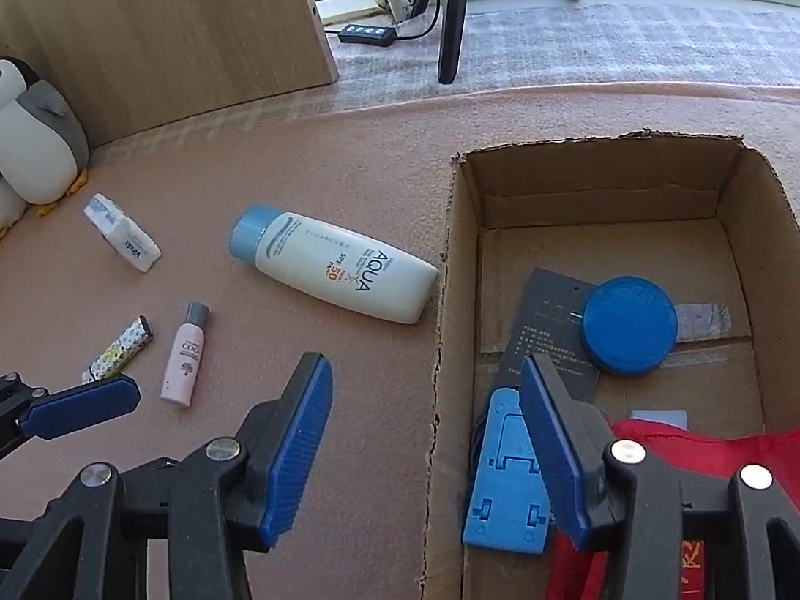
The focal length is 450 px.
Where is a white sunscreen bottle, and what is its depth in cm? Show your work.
Location: (334, 271)
Edges: (318, 298), (344, 228)
Size in pixels = √((344 - 318)² + (298 - 228)²) = 75 px
Actual size ≈ 4.5 cm
Depth = focal length · actual size / size in pixels = 450 · 4.5 / 75 = 27.0 cm
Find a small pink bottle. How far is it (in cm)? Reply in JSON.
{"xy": [185, 354], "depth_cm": 25.5}
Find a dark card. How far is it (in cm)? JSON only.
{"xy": [550, 325], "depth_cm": 22.1}
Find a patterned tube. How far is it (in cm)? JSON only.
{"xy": [118, 358], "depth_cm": 27.4}
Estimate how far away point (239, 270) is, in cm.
30.3
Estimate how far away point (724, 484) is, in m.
0.063
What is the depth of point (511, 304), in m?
0.237
